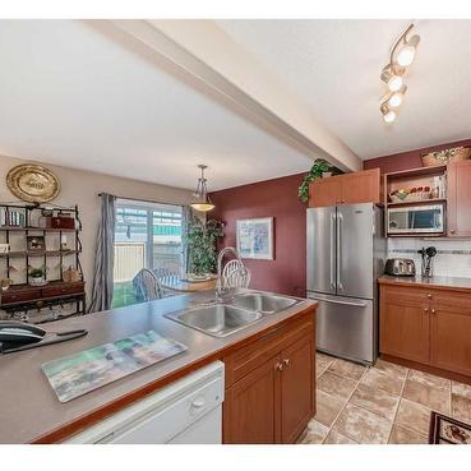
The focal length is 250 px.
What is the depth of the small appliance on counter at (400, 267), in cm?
278.3
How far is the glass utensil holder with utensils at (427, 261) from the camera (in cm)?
279.5
